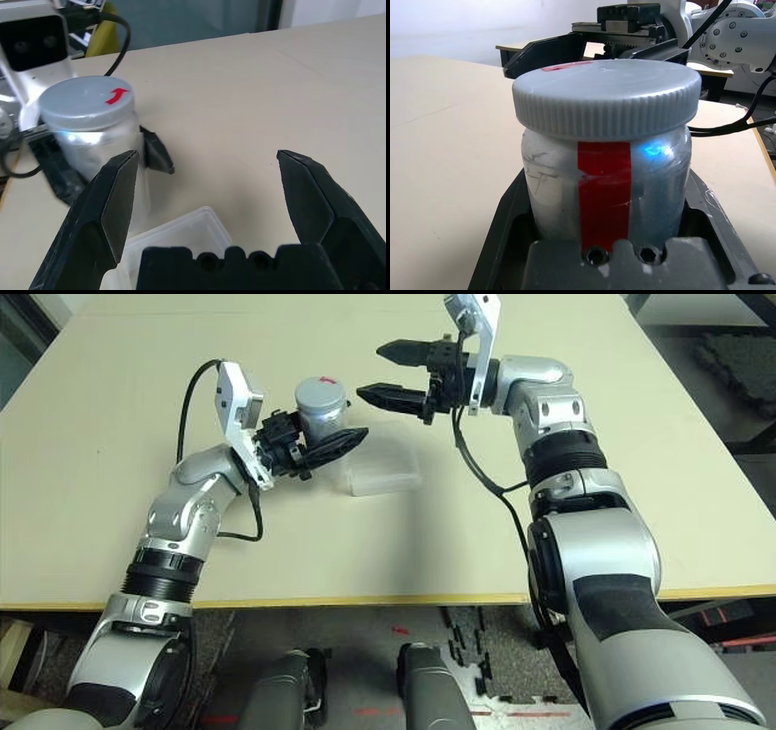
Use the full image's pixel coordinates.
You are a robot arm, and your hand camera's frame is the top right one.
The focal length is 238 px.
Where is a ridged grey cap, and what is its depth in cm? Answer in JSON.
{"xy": [605, 96], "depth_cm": 5.7}
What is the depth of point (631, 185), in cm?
6.4
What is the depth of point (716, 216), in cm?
7.2
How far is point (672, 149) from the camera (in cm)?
6.7
